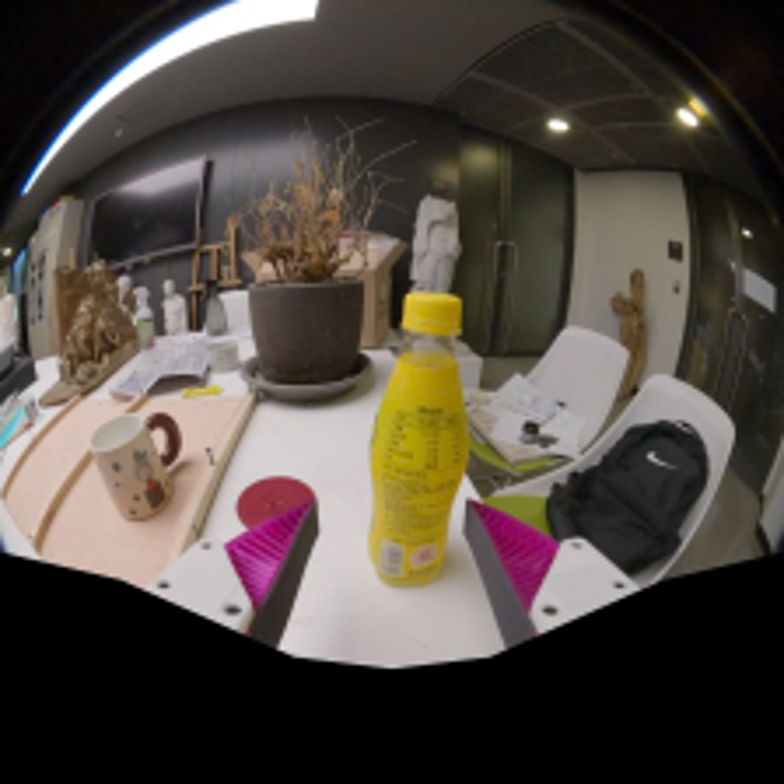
Query: To slip past the dark bag located at [631, 505] without contact, should the gripper travel along the right or left part of the frame?
Result: Left
Query: Seen through the back of a slide of this image, which side holds the round dark red coaster located at [264, 498], left or right?
Result: Right
